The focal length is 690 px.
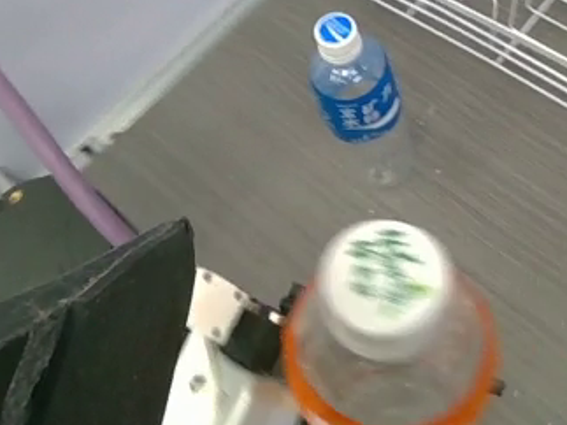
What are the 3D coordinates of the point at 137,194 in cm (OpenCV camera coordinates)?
(-14.2, -2.0, 71.5)

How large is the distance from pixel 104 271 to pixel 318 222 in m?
0.536

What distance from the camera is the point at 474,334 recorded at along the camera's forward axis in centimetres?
19.0

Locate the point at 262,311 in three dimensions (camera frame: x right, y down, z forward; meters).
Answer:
(-0.006, 0.034, 0.246)

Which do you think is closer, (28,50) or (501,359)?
(501,359)

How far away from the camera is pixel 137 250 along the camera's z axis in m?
0.129

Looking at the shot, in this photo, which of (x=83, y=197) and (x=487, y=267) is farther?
(x=487, y=267)

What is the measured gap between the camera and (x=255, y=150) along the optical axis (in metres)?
0.696

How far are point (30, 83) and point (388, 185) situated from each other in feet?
1.249

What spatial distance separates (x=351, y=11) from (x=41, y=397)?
0.683 m

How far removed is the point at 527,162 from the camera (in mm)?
610

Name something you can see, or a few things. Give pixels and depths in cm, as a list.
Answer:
- white cap (387,278): 15.7 cm

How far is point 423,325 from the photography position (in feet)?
0.497

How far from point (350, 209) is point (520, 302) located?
176mm

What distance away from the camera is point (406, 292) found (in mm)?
154

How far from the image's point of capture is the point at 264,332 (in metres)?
0.231

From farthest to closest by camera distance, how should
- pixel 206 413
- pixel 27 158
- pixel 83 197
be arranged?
pixel 27 158
pixel 83 197
pixel 206 413

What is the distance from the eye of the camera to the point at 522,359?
553 mm
